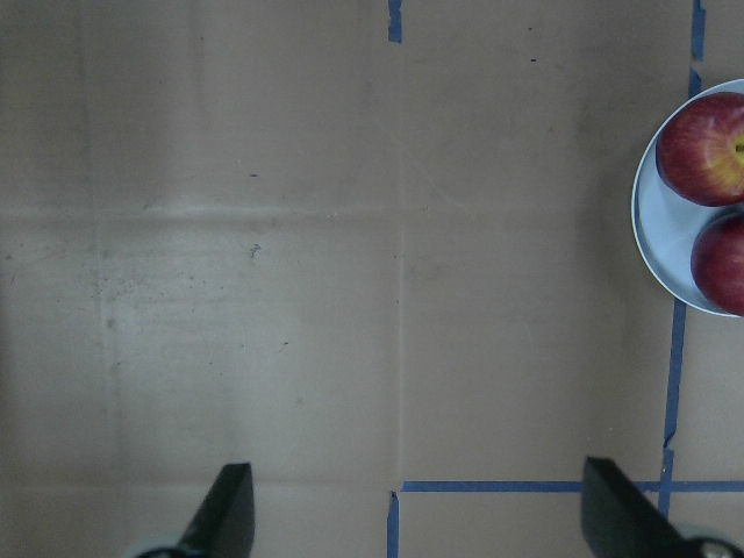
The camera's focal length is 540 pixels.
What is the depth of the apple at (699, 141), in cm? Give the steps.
Physical span: about 7.2 cm
Opposite edges: (699, 98), (699, 204)
Apparent span = 204 - 98 = 106 px
Distance from the camera = focal length * physical span / apparent span = 540 * 7.2 / 106 = 36.7 cm
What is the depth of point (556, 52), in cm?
41.6
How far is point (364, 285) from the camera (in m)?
0.45
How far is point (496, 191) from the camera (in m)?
0.43
